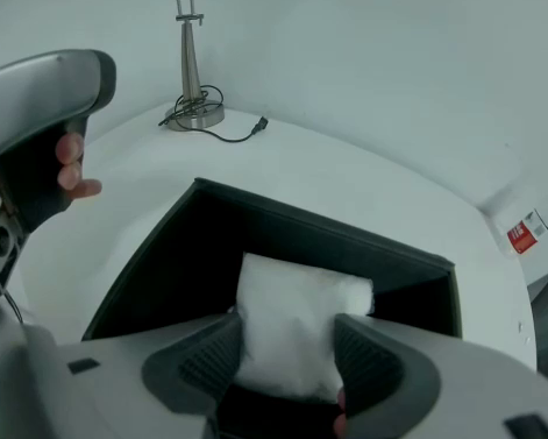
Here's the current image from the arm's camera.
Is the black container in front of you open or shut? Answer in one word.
Open

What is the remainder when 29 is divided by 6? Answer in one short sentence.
The remainder is 5.

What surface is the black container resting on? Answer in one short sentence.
It is resting on a white tabletop.

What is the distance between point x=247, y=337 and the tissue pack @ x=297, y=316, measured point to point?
around 3.4cm

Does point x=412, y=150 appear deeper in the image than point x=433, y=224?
yes

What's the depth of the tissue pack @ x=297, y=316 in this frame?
around 9.7cm

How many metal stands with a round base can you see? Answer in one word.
One

